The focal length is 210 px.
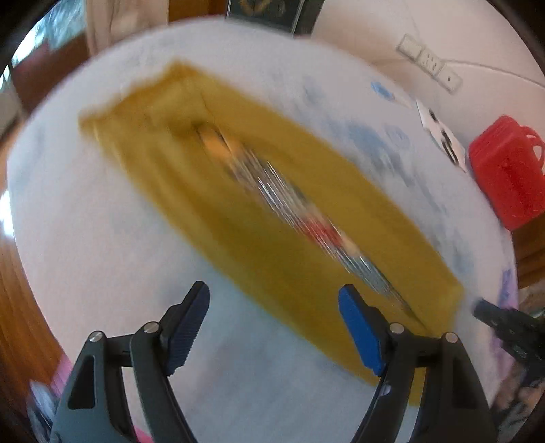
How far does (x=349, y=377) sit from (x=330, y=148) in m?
0.261

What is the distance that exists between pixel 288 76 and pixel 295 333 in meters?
0.399

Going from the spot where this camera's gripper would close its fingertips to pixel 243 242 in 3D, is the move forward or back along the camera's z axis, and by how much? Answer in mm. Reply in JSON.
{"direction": "forward", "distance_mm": 49}

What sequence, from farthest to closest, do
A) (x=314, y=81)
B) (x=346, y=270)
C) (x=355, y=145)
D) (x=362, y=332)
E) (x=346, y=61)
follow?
1. (x=346, y=61)
2. (x=314, y=81)
3. (x=355, y=145)
4. (x=346, y=270)
5. (x=362, y=332)

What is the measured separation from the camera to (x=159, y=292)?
15.2 cm

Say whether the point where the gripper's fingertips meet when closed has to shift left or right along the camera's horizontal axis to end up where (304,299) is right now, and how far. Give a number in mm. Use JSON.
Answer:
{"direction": "right", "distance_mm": 27}

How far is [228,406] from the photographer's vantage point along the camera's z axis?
127mm

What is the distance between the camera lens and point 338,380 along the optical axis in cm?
15.3

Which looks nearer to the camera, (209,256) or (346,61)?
(209,256)

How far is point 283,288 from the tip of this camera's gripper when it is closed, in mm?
46

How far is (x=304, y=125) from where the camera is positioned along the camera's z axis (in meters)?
0.259

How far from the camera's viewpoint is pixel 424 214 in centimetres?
25.5

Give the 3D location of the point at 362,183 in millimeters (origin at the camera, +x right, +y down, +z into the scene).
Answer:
(108, -57, 234)

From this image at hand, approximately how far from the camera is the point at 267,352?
0.503ft

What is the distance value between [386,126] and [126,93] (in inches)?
18.09

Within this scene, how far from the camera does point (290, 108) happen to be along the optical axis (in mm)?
268

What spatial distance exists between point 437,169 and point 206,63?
500 mm

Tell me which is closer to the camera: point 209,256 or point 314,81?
point 209,256

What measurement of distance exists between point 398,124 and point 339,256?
13.31 inches

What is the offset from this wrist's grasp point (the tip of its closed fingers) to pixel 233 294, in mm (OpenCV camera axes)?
(-32, 18, 35)

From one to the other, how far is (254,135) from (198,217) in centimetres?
11.6

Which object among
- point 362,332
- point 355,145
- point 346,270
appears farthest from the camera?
point 355,145

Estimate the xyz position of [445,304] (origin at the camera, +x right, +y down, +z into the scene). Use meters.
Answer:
(0.230, 0.098, 0.198)

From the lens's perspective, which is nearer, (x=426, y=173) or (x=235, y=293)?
(x=235, y=293)

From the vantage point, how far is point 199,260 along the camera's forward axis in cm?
17.0

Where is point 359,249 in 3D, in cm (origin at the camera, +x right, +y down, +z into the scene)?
(9.0, 1.9, 20.5)

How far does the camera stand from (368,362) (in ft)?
0.224
